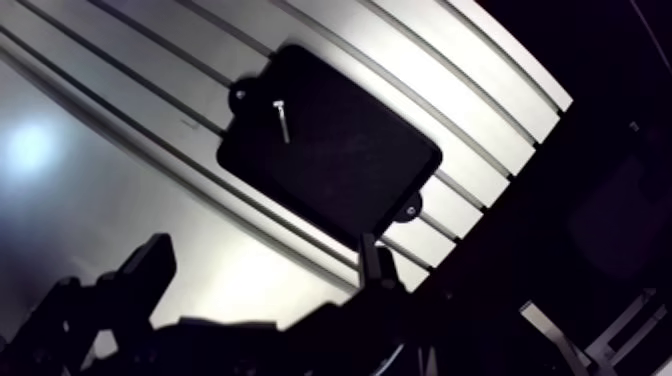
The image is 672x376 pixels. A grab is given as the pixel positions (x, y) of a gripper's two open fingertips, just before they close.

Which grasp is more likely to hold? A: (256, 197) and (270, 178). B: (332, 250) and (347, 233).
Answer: A

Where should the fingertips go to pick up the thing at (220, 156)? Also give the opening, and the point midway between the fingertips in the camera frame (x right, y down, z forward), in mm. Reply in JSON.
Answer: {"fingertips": [[276, 211], [293, 192]], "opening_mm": 29, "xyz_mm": [-52, 4, 418]}

